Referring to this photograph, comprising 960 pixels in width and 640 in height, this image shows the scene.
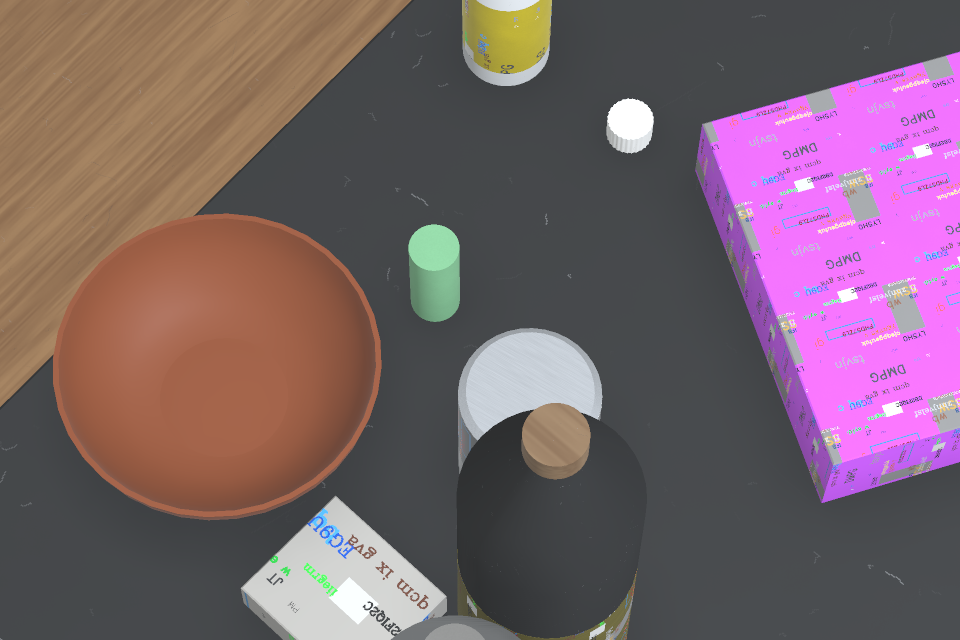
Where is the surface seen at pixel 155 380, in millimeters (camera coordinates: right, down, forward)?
(-178, 33, 1684)

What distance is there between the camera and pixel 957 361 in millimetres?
1630

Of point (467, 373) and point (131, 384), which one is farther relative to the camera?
point (131, 384)

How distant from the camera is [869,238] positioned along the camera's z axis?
165.8 cm

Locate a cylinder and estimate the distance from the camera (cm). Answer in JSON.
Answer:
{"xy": [434, 272], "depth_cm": 164.2}

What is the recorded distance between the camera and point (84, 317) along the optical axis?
166.1 centimetres

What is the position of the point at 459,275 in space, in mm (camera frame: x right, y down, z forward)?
(-11, -24, 1675)

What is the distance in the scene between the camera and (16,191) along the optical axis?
2661 mm

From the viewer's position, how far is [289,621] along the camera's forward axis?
63.20 inches

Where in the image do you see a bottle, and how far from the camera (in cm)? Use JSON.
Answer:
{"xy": [550, 527], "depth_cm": 137.5}

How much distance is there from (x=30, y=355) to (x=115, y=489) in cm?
95.6

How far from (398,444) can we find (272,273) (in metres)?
0.118

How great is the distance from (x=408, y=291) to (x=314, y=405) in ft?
0.288

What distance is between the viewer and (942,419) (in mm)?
1617

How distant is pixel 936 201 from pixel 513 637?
0.422m

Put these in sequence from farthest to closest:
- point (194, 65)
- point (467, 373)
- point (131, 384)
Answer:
1. point (194, 65)
2. point (131, 384)
3. point (467, 373)

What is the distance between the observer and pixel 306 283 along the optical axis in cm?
168.3

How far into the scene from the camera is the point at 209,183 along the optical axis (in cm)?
266.4
